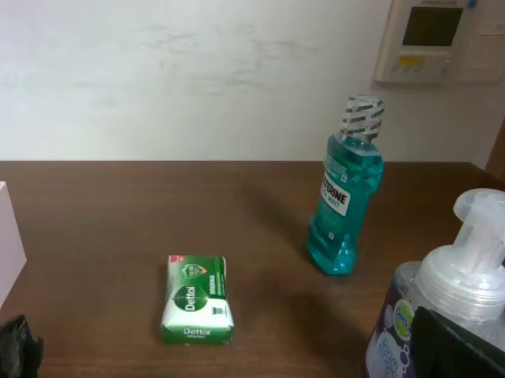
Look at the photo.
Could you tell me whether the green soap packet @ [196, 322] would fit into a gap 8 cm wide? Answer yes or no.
Yes.
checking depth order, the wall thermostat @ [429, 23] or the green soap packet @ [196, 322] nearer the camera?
The green soap packet.
